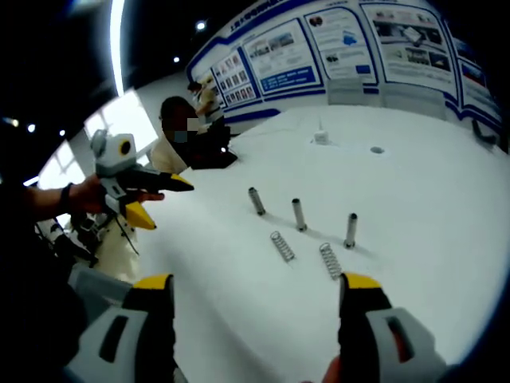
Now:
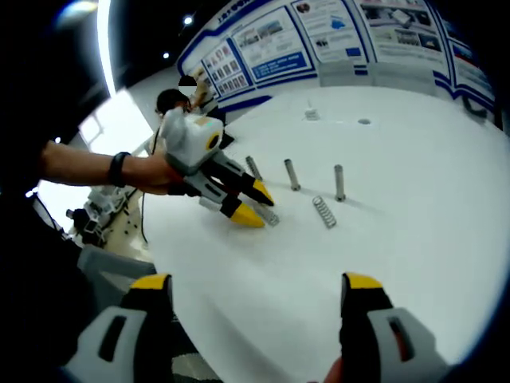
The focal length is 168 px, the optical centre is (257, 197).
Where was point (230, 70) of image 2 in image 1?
[239, 80]
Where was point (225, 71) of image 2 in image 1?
[234, 81]
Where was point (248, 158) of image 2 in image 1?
[251, 189]
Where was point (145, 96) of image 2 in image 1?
[152, 99]
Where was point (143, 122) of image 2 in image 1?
[149, 125]
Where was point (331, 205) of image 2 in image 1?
[339, 252]
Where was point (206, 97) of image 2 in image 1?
[213, 106]
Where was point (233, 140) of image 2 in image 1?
[236, 158]
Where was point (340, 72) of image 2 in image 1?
[349, 89]
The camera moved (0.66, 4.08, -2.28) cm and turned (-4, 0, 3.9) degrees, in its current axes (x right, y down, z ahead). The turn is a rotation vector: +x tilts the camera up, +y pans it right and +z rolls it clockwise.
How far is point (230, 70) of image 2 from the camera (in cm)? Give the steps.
Match in image 1: (239, 80)
Lens distortion: too large to triangulate
Depth by eye ≈ 241.6 cm
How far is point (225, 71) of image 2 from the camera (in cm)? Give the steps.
Match in image 1: (234, 81)
Lens distortion: too large to triangulate
Depth by eye ≈ 249.8 cm
